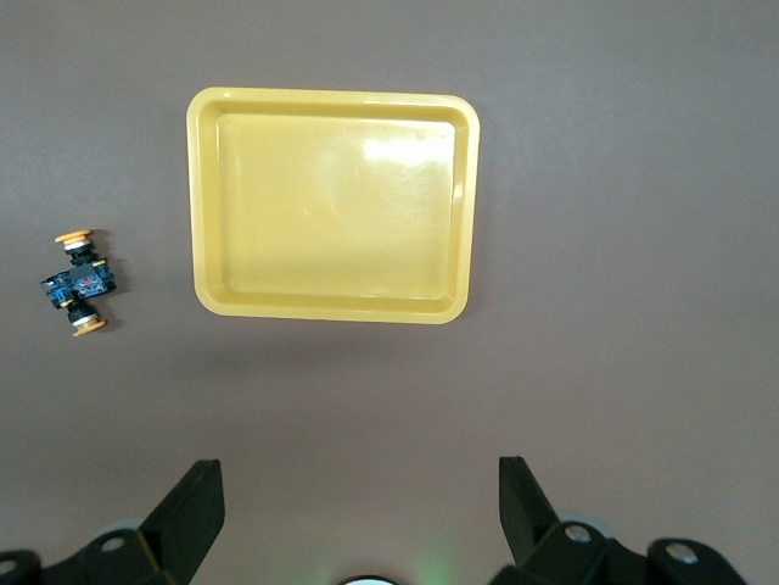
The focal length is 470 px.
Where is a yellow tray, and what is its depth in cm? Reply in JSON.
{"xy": [330, 96], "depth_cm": 52.4}
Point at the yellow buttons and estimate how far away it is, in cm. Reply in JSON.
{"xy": [80, 282], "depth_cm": 57.3}
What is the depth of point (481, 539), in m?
0.669
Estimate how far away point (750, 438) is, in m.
0.625
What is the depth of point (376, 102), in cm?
52.5
